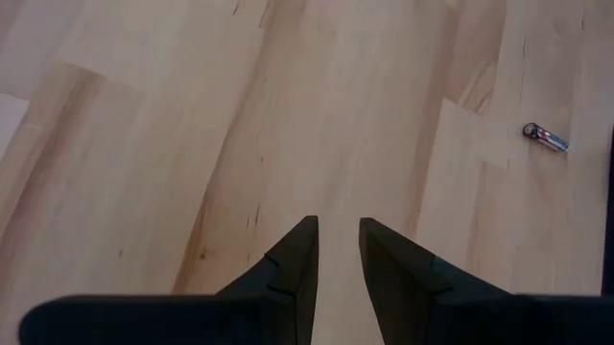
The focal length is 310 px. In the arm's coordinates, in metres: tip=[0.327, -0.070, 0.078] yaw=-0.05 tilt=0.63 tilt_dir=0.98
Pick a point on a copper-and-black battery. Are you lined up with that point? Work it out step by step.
Copper-and-black battery: pixel (533, 132)
Where the gripper would land, going straight down: (279, 231)
Error right in the image ≈ 0.213 m
Error up in the image ≈ 0.081 m
Image right, in the arm's axes = (cos(yaw), sin(yaw)) = (cos(-0.05), sin(-0.05)) = (0.999, -0.050)
Image up, in the arm's axes = (-sin(yaw), cos(yaw)) = (0.050, 0.999)
Move = error right × image right + error up × image up = 0.213 × (0.999, -0.050) + 0.081 × (0.050, 0.999) = (0.217, 0.070) m
New position = tip + move = (0.327, -0.070) + (0.217, 0.070) = (0.544, 0.000) m
Length of the move = √(0.217² + 0.070²) = 0.228 m
Lined up (within 0.02 m)? 0.228 ≥ 0.02, so no
